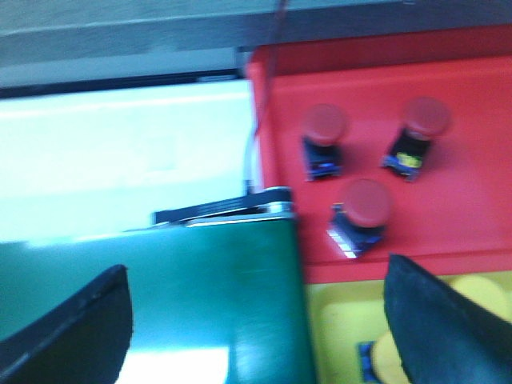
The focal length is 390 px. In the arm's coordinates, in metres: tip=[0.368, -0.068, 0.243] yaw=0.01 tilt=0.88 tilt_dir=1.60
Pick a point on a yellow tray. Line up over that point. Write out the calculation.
Yellow tray: pixel (341, 328)
Going straight down, the gripper lands at: (269, 354)
Offset right in the image ≈ 0.057 m
Offset up in the image ≈ 0.025 m
Image right, in the arm's axes = (cos(yaw), sin(yaw)) = (cos(0.01), sin(0.01)) = (1.000, 0.010)
Image up, in the arm's axes = (-sin(yaw), cos(yaw)) = (-0.010, 1.000)
Move = offset right * image right + offset up * image up = 0.057 * (1.000, 0.010) + 0.025 * (-0.010, 1.000) = (0.057, 0.026) m
Target = tip + move = (0.368, -0.068) + (0.057, 0.026) = (0.425, -0.042) m
Length of the move = sqrt(0.057^2 + 0.026^2) = 0.063 m
Lined up before the move (within 0.02 m)? 0.063 >= 0.02, so no
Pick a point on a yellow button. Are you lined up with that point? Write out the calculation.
Yellow button: pixel (384, 356)
Going straight down, the gripper lands at: (269, 354)
Offset right in the image ≈ 0.069 m
Offset up in the image ≈ -0.003 m
Image right, in the arm's axes = (cos(yaw), sin(yaw)) = (cos(0.01), sin(0.01)) = (1.000, 0.010)
Image up, in the arm's axes = (-sin(yaw), cos(yaw)) = (-0.010, 1.000)
Move = offset right * image right + offset up * image up = 0.069 * (1.000, 0.010) + (-0.003) * (-0.010, 1.000) = (0.069, -0.002) m
Target = tip + move = (0.368, -0.068) + (0.069, -0.002) = (0.437, -0.070) m
Length of the move = sqrt(0.069^2 + (-0.002)^2) = 0.069 m
Lined up (within 0.02 m)? 0.069 >= 0.02, so no
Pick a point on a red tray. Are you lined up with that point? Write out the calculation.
Red tray: pixel (473, 200)
Going straight down, the gripper lands at: (269, 354)
Offset right in the image ≈ 0.187 m
Offset up in the image ≈ 0.132 m
Image right, in the arm's axes = (cos(yaw), sin(yaw)) = (cos(0.01), sin(0.01)) = (1.000, 0.010)
Image up, in the arm's axes = (-sin(yaw), cos(yaw)) = (-0.010, 1.000)
Move = offset right * image right + offset up * image up = 0.187 * (1.000, 0.010) + 0.132 * (-0.010, 1.000) = (0.186, 0.134) m
Target = tip + move = (0.368, -0.068) + (0.186, 0.134) = (0.554, 0.066) m
Length of the move = sqrt(0.186^2 + 0.134^2) = 0.229 m
Lined up (within 0.02 m)? 0.229 >= 0.02, so no
